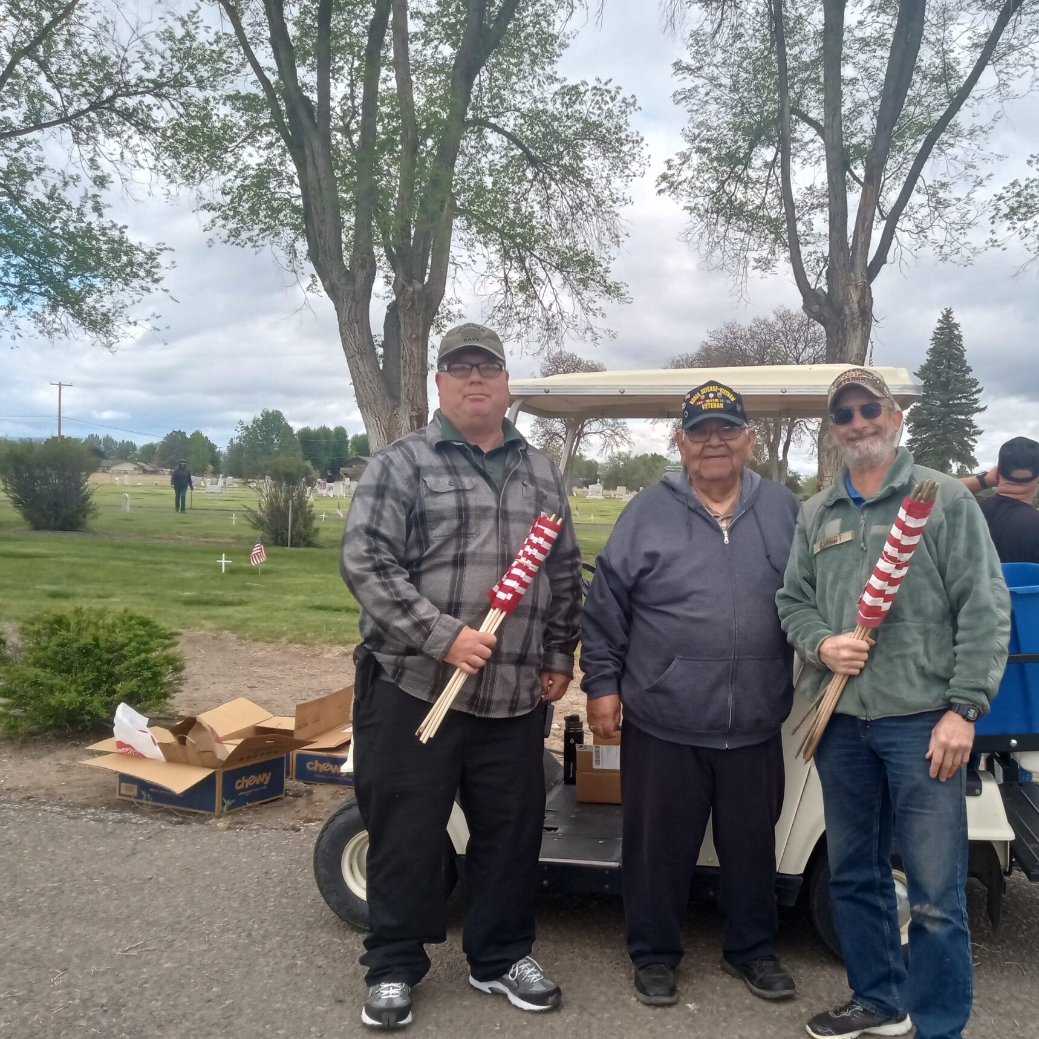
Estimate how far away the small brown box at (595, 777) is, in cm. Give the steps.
Opposite edges: (597, 735), (597, 803)
Real size ~ 26.1 cm
Apparent size = 803 - 735 = 68 px
Focal length ~ 1090 px
Distance from the camera = focal length * real size / apparent size = 1090 * 26.1 / 68 = 418.4 cm
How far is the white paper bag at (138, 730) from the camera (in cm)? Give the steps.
Opposite edges: (124, 702), (149, 758)
Real size ~ 28.7 cm
Apparent size = sqrt((149 - 124)**2 + (758 - 702)**2) = 61 px
Distance from the camera = focal length * real size / apparent size = 1090 * 28.7 / 61 = 512.8 cm
